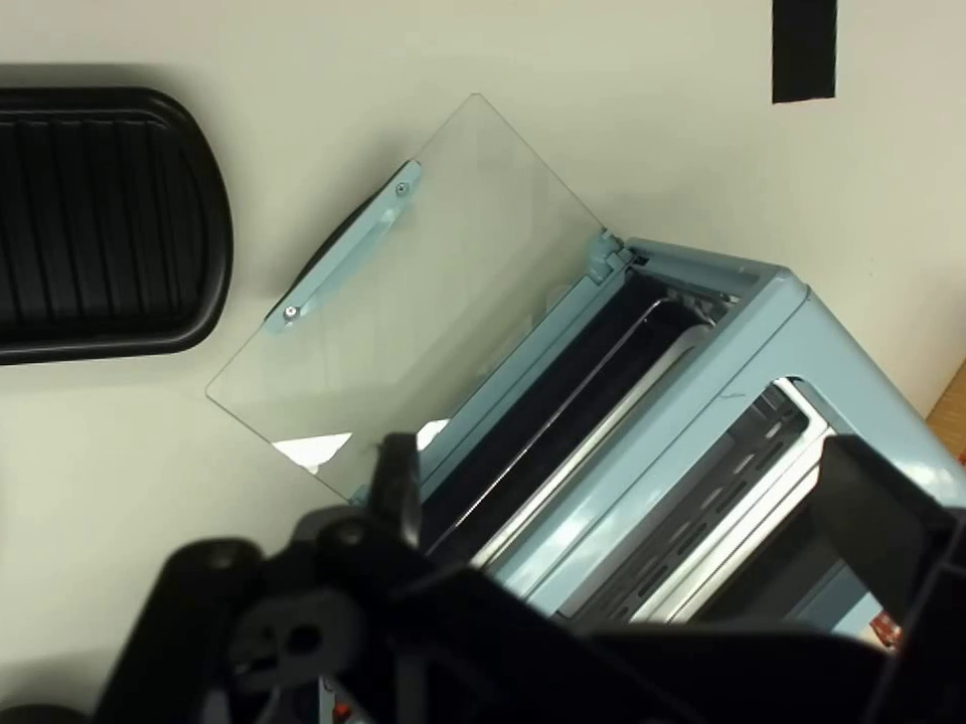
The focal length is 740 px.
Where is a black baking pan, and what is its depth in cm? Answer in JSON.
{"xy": [28, 217], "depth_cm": 43.7}
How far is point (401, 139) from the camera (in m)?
0.472
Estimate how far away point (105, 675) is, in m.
0.520
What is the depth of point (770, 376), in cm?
33.8
